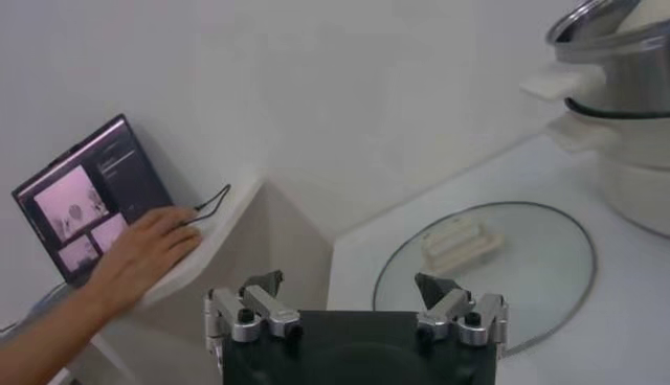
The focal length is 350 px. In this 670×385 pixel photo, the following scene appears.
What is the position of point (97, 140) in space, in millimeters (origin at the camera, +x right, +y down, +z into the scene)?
(-492, -111, 703)

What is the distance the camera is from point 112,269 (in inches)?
17.74

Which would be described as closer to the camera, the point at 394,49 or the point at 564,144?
the point at 564,144

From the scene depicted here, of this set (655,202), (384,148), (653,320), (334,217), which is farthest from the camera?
(334,217)

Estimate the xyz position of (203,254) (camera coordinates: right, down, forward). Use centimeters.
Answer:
(-18.0, 8.1, 46.5)

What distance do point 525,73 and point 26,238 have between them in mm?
1153

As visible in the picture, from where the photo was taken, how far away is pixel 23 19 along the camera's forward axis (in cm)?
64.6

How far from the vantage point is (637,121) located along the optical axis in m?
0.29

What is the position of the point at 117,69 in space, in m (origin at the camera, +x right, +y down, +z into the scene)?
(-0.428, -0.244, 0.667)

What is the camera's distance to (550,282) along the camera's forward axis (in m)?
0.37

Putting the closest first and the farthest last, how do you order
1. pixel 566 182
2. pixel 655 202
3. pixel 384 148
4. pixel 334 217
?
pixel 655 202, pixel 566 182, pixel 384 148, pixel 334 217

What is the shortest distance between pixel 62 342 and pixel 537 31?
2.717 ft

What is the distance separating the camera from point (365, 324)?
0.523 ft

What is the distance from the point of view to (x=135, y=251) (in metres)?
0.47

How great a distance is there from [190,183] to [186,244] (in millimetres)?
284

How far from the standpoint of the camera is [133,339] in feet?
2.98

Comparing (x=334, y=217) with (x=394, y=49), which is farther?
(x=334, y=217)

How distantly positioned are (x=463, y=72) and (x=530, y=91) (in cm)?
30.2

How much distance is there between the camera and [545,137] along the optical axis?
2.054 ft

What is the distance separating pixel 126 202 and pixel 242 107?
0.33 meters

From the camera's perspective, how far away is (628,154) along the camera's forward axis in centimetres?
32.3

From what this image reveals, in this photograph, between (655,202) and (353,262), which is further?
(353,262)

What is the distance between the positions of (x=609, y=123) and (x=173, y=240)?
53.3 cm
